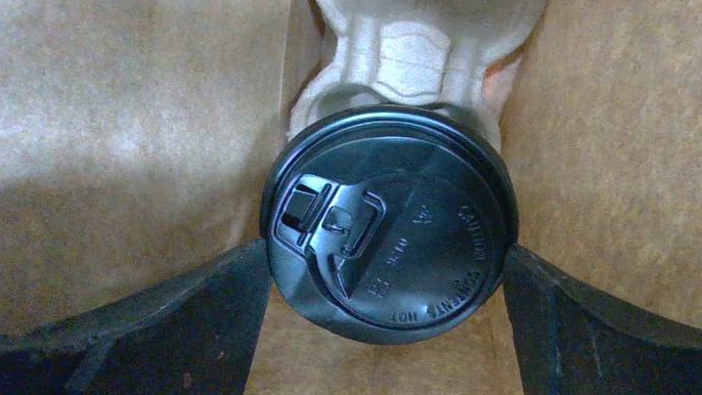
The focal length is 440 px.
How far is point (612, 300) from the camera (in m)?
0.092
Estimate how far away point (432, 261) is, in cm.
14.2
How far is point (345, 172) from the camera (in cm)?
13.6
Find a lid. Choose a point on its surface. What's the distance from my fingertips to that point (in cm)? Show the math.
Where the fingertips would meet: pixel (385, 249), depth: about 14.9 cm
Lid: pixel (390, 219), depth: about 13.9 cm
Forward = object depth - fingertip depth = 13.9 - 14.9 = -1.0 cm
Right of the fingertips: about 0.2 cm
Down from the fingertips: about -1.1 cm
Total distance = sqrt(forward^2 + right^2 + down^2) = sqrt((-1.0)^2 + 0.2^2 + (-1.1)^2) = 1.5 cm
